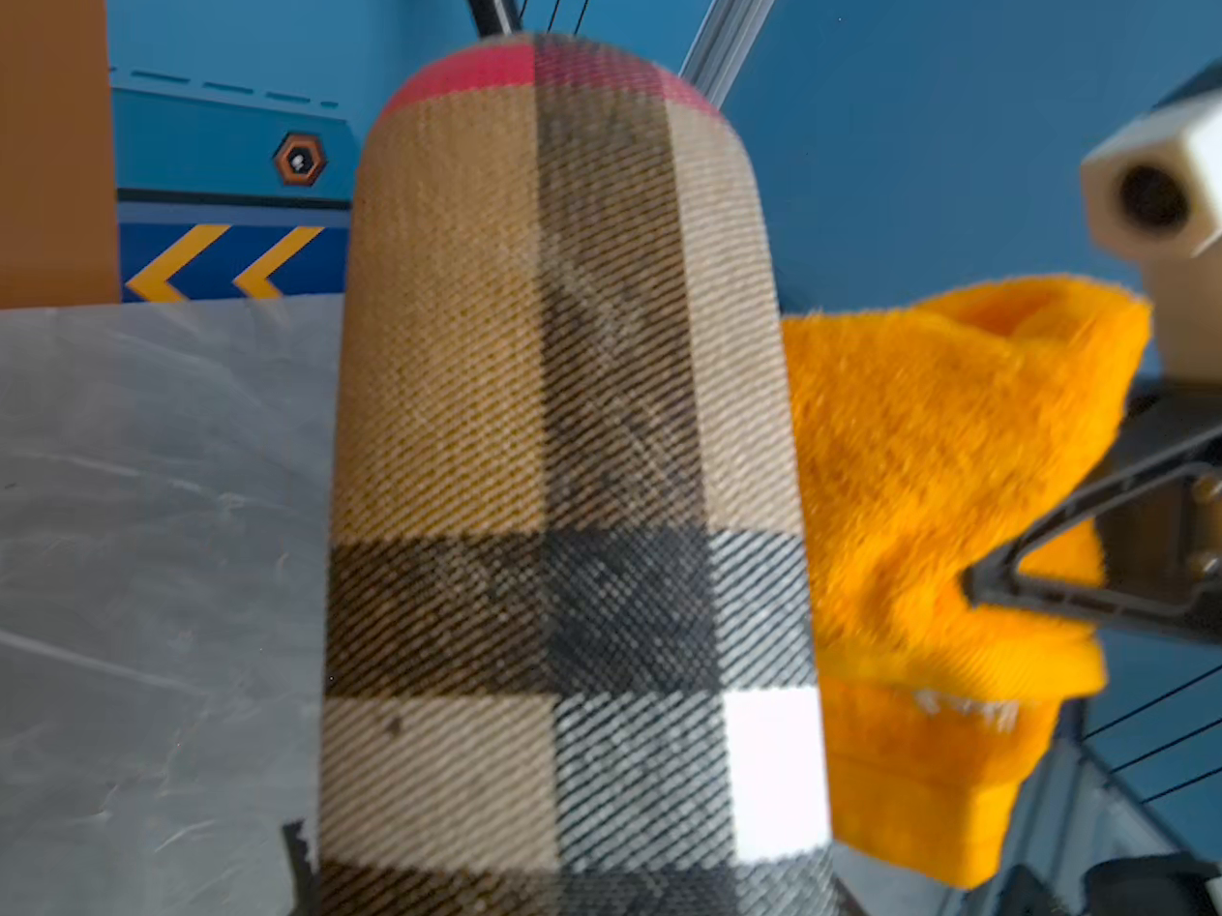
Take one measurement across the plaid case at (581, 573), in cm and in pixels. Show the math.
Real size ≈ 5.6 cm
Endpoints: (330, 573), (805, 573)
Apparent size = 805 − 330 = 475 px
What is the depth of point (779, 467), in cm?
8.1
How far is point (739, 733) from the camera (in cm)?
6.8
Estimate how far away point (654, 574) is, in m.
0.071
